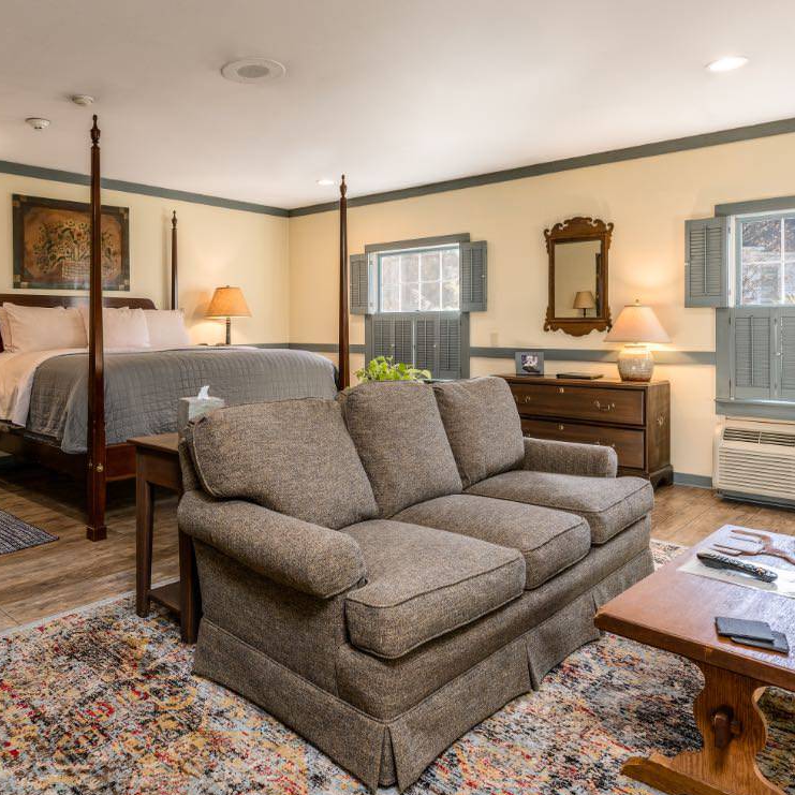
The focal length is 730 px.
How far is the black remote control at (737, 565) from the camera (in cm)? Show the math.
Edge pixels: (696, 555), (778, 577)
Physical size parallel to the image plane ≈ 25.5 cm
Size in the image = √((778 - 696)² + (577 - 555)²) = 85 px
Distance from the camera = focal length · physical size / size in the image = 730 · 25.5 / 85 = 219.0 cm
